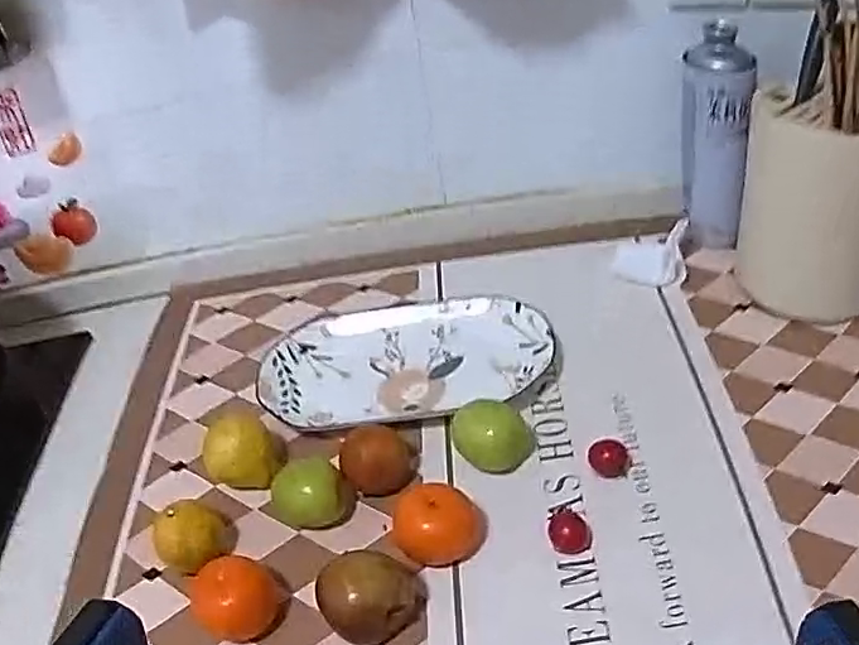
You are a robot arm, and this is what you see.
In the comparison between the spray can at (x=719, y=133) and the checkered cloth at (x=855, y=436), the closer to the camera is the checkered cloth.
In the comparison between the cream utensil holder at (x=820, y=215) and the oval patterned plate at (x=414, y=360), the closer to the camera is the cream utensil holder.
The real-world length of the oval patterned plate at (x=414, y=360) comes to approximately 279 millimeters.
